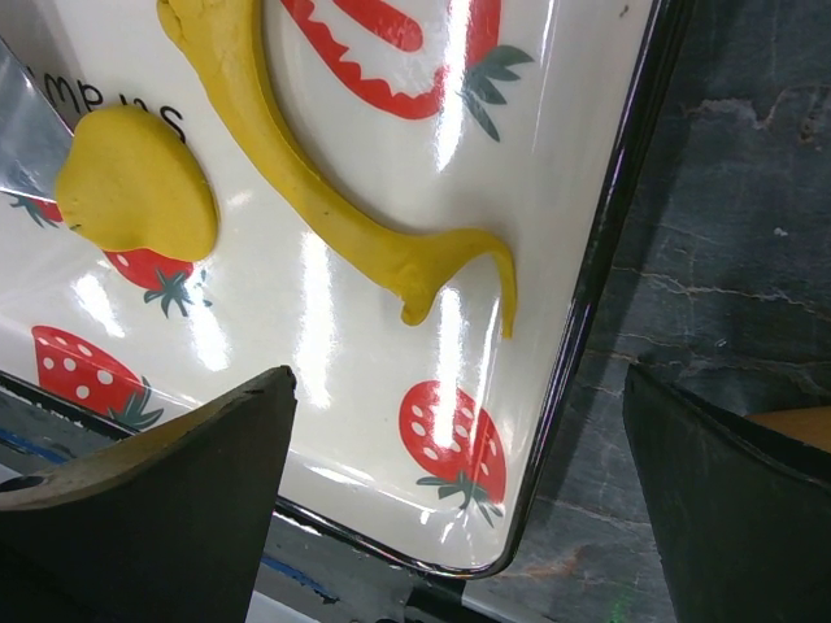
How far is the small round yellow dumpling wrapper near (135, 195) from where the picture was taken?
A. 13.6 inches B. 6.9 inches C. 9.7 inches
B
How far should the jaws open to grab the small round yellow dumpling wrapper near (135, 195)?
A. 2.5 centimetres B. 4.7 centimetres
B
